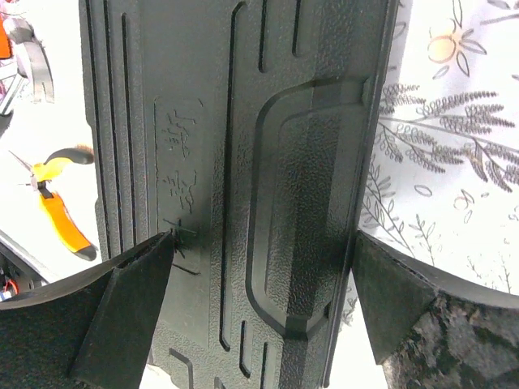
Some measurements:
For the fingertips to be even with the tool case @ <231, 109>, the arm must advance 0.7 inches.
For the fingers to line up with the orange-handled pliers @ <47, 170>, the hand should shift 8.3 inches left.
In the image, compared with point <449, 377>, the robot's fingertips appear higher.
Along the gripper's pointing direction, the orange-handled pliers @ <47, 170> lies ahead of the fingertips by 5.3 inches.
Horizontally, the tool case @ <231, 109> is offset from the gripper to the left.
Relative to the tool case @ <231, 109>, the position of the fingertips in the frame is lower.
